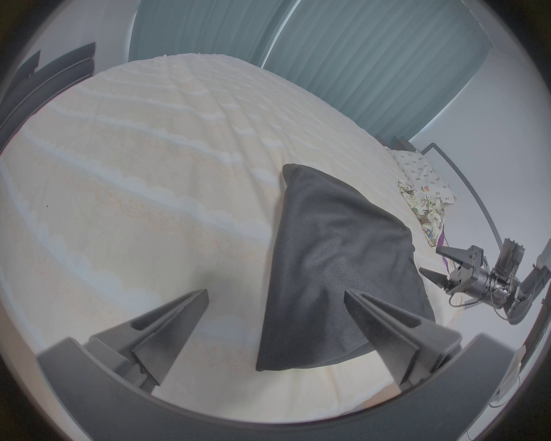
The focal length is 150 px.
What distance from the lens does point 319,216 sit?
138 mm

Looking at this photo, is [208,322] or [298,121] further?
[298,121]

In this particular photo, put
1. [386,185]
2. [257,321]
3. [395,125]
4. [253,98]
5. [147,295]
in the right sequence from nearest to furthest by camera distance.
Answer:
1. [147,295]
2. [257,321]
3. [253,98]
4. [386,185]
5. [395,125]

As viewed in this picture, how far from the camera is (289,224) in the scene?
12.0cm

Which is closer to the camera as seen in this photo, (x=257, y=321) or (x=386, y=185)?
(x=257, y=321)

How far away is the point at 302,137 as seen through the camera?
280 millimetres

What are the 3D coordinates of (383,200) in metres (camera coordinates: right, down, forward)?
(0.282, -0.052, 0.333)

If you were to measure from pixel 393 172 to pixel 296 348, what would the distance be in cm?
95.7

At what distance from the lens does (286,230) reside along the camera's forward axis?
0.386 ft

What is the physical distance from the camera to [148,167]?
0.354ft

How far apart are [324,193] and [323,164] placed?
130 millimetres

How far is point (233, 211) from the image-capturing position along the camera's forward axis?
127mm

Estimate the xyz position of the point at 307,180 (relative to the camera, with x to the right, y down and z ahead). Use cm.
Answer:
(3.4, -4.2, 15.1)

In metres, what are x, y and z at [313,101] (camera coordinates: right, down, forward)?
(0.209, -0.648, 0.662)

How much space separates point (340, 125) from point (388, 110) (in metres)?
1.254

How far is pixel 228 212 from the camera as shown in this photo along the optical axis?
0.125 m

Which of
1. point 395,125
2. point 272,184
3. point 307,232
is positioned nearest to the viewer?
point 307,232

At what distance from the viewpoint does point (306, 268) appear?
0.108 m

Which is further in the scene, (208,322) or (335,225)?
(335,225)

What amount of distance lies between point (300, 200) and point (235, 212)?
0.197 ft

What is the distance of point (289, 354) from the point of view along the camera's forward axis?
3.08 inches

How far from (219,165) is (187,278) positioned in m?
0.113

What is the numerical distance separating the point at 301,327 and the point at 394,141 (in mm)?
2187
